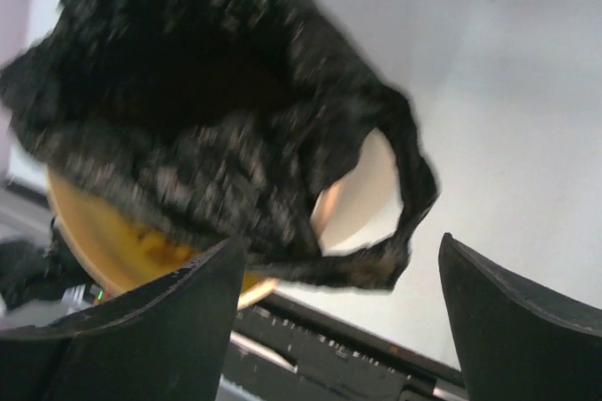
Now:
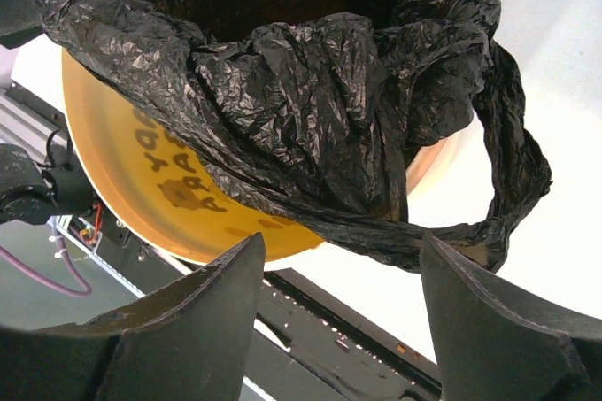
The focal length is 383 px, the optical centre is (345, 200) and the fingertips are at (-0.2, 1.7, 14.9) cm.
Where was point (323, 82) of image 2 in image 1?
[231, 165]
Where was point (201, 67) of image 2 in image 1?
[144, 170]
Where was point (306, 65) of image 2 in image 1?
[217, 155]
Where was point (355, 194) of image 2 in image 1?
[274, 241]
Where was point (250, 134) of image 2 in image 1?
[189, 213]
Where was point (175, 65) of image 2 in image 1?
[125, 171]
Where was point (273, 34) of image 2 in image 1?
[190, 136]
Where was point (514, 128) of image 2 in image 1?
[411, 153]
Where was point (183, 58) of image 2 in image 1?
[130, 165]
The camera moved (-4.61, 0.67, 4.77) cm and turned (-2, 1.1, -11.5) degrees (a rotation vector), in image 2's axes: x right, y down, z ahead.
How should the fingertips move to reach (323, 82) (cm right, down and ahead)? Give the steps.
Same point in image 1: (231, 165)
Lens distortion: small
With the camera's turn undone = (231, 165) rotated by (2, -1.1, 11.5) degrees = (233, 128)
Parallax in x = 233 − 323 = -90 px
Pixels from centre = 233 − 345 = -112 px
Depth = (focal length × move right − pixels from centre × move ahead) ÷ parallax = (383 × (-4.61) − (-112) × 4.77) ÷ (-90) = (-1765.63 − (-534.24)) ÷ (-90) = -1231.39 ÷ (-90) = 13.7 cm
Right of the camera = (x − centre x) × depth ÷ focal length = (323 − 345) × 13.7 ÷ 383 = -0.8 cm
Down from the camera = (y − centre y) × depth ÷ focal length = (82 − 200) × 13.7 ÷ 383 = -4.2 cm
Offset = (right, down, depth) − fingertips = (-0.8, -4.2, 13.7) − (-0.2, 1.7, 14.9) = (-0.6, -5.9, -1.2) cm
Would the fingertips close on that exact spot? no
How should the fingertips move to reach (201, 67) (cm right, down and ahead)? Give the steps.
Same point in image 1: (144, 170)
Lens distortion: small
With the camera's turn undone = (144, 170) rotated by (2, -1.1, 11.5) degrees = (145, 115)
Parallax in x = 145 − 201 = -56 px
Pixels from centre = 145 − 345 = -200 px
Depth = (focal length × move right − pixels from centre × move ahead) ÷ parallax = (383 × (-4.61) − (-200) × 4.77) ÷ (-56) = (-1765.63 − (-954)) ÷ (-56) = -811.63 ÷ (-56) = 14.5 cm
Right of the camera = (x − centre x) × depth ÷ focal length = (201 − 345) × 14.5 ÷ 383 = -5.5 cm
Down from the camera = (y − centre y) × depth ÷ focal length = (67 − 200) × 14.5 ÷ 383 = -5.0 cm
Offset = (right, down, depth) − fingertips = (-5.5, -5.0, 14.5) − (-0.2, 1.7, 14.9) = (-5.3, -6.7, -0.4) cm
Would the fingertips close on that exact spot? no
